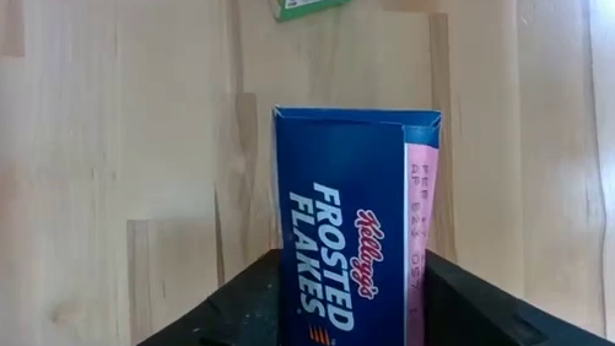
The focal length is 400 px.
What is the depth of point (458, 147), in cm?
22.7
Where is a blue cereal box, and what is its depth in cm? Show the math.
Location: (356, 155)
Opposite edges: (282, 256), (424, 260)
Apparent span = √((424 − 282)² + (260 − 256)²) = 142 px
Actual span ≈ 3.2 cm
Depth = focal length × actual span ÷ apparent span = 400 × 3.2 ÷ 142 = 9.0 cm
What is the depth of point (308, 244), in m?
0.090
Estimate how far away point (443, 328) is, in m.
0.085
